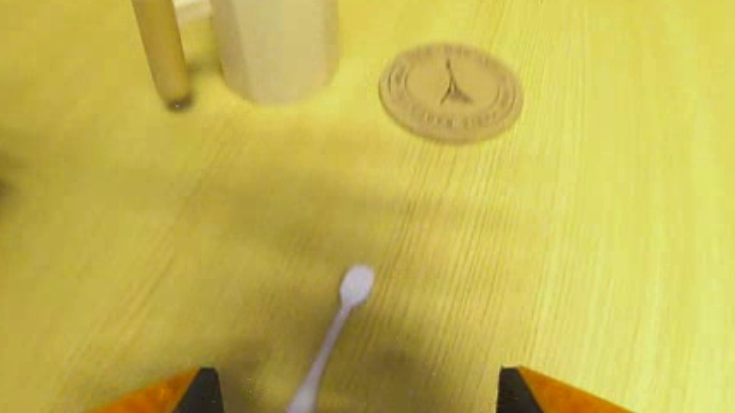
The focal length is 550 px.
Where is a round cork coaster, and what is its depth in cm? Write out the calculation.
Position in the image: (450, 90)
Endpoints: (381, 92), (520, 92)
Size in pixels = 520 - 381 = 139 px
Actual size ~ 8.9 cm
Depth = focal length * actual size / size in pixels = 550 * 8.9 / 139 = 35.2 cm
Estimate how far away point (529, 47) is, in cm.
36.7
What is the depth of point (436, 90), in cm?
33.9
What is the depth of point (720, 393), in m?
0.191
